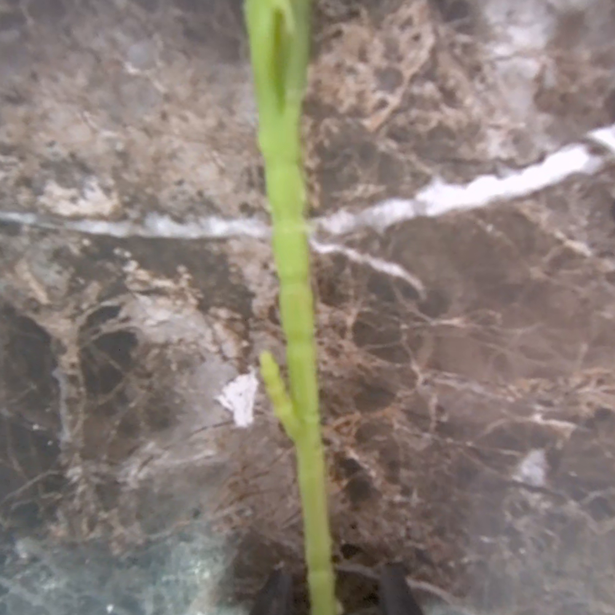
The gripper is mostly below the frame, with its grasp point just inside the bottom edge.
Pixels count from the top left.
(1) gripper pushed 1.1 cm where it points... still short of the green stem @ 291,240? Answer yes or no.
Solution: yes
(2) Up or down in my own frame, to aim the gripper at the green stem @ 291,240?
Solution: up
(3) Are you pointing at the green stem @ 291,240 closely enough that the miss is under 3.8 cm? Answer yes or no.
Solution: no
